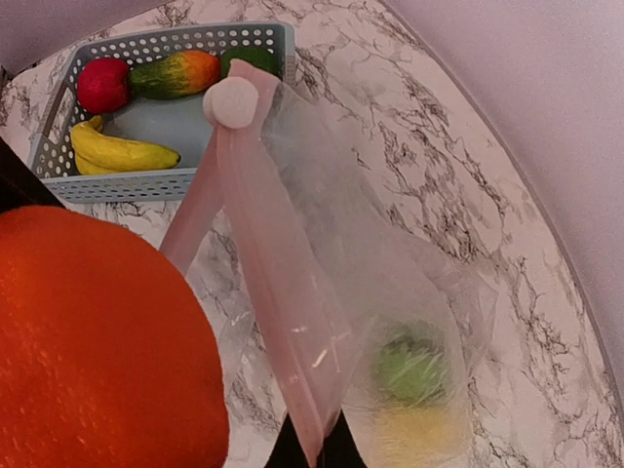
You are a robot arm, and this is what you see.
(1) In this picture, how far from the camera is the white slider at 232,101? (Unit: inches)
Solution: 3.5 inches.
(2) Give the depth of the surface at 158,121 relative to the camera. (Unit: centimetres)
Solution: 38.9 centimetres.
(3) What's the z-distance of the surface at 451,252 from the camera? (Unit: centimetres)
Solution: 36.2 centimetres.
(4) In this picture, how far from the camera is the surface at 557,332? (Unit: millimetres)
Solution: 338 millimetres.
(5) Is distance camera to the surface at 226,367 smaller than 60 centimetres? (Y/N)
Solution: Y.
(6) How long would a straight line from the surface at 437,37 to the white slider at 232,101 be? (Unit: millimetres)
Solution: 525 millimetres.
